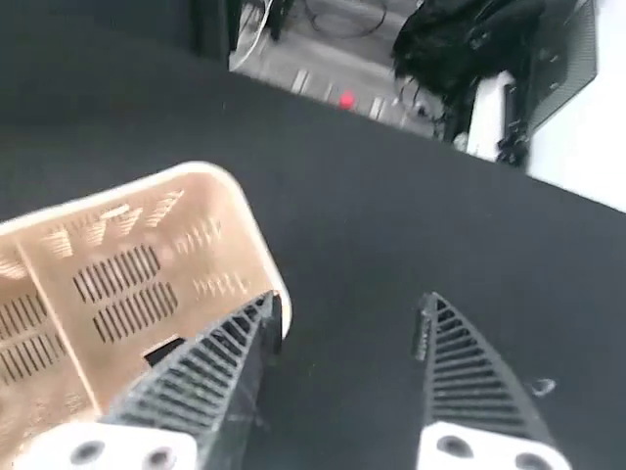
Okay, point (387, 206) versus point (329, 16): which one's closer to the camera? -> point (387, 206)
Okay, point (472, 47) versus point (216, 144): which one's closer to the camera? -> point (216, 144)
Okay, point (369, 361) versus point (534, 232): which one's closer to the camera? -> point (369, 361)
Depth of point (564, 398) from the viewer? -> 32.1cm
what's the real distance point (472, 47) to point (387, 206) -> 85.0cm
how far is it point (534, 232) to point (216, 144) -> 26.5cm
